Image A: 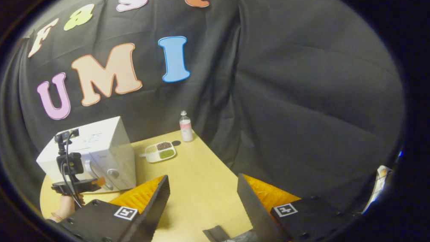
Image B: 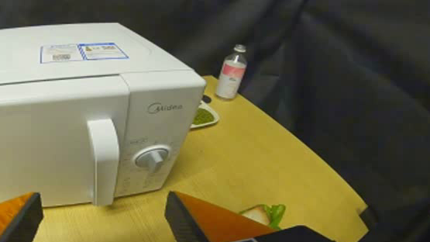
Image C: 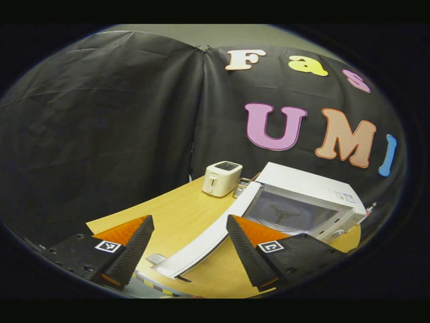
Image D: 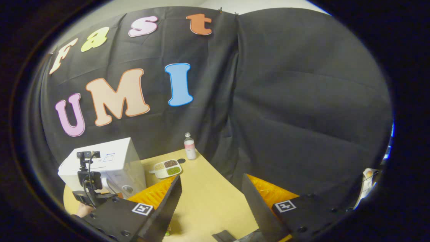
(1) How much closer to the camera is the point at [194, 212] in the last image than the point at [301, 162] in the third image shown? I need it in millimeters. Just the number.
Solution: 289
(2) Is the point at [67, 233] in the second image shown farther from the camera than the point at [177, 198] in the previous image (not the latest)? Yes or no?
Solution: No.
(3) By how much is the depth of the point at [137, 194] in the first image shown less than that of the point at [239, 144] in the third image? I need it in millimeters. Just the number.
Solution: 715
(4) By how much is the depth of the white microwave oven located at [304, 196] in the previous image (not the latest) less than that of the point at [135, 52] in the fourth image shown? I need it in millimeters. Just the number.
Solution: 162
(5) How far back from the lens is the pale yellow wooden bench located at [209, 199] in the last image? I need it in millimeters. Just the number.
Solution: 410
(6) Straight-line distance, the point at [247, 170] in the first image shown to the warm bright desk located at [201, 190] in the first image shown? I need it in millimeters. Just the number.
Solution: 752
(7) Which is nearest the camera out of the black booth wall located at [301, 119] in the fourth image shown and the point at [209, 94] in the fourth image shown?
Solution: black booth wall located at [301, 119] in the fourth image shown
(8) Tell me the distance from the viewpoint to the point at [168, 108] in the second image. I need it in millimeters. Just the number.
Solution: 228
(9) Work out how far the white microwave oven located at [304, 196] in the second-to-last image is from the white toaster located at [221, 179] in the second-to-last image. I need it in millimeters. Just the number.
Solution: 384
